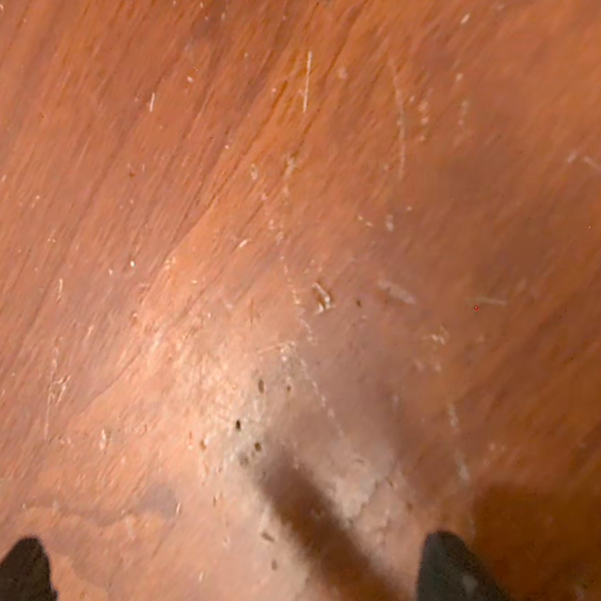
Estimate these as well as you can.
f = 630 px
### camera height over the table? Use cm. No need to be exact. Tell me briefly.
The lens's height over the table is 11 centimeters.

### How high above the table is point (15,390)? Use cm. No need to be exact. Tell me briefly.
Point (15,390) is 0 centimeters above the table.

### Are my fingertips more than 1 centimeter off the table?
Yes

